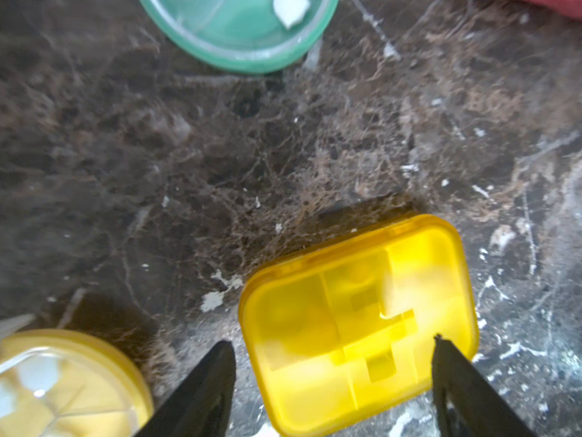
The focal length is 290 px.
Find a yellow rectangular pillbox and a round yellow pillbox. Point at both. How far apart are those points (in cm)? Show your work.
Yellow rectangular pillbox: pixel (358, 324), depth ≈ 12.1 cm
Round yellow pillbox: pixel (32, 393), depth ≈ 11.1 cm
Difference across the image ≈ 12.7 cm
Depth difference = 12.1 - 11.1 = 1.0 cm
Total distance = sqrt(difference across the image^2 + depth difference^2) = sqrt(12.7^2 + 1.0^2) = 12.7 cm
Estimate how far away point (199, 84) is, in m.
0.119
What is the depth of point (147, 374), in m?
0.125
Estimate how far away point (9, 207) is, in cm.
10.9
